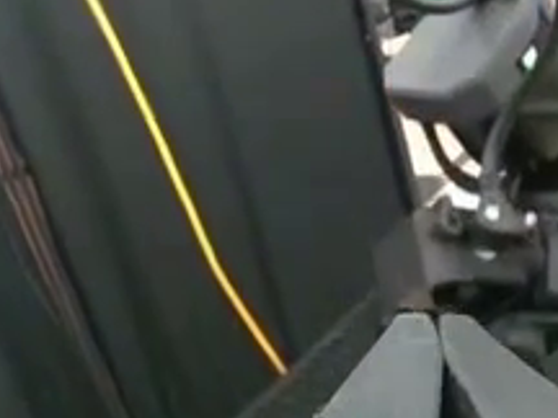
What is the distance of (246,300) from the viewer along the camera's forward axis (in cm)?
205.9

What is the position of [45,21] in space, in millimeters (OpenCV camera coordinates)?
(-483, -391, 1806)

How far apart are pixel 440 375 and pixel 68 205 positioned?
6.233ft

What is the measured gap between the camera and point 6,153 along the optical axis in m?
1.836

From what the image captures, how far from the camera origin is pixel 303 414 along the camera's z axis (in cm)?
124.7

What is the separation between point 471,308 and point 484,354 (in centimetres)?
22.6

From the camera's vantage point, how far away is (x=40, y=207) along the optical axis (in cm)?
189.3

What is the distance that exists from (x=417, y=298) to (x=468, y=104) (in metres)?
0.079

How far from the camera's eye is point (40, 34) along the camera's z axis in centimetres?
180.9

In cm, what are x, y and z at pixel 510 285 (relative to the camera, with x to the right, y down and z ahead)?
(8.5, 2.8, 30.1)

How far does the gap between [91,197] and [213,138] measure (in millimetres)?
304

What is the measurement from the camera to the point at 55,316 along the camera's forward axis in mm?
1895

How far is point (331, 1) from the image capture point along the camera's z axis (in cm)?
193.5

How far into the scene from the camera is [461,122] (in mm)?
330

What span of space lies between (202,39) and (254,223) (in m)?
0.445

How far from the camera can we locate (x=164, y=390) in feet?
6.881

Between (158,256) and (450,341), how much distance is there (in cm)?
194.0

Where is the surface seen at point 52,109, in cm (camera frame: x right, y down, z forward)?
(-48.2, -21.4, 186.1)
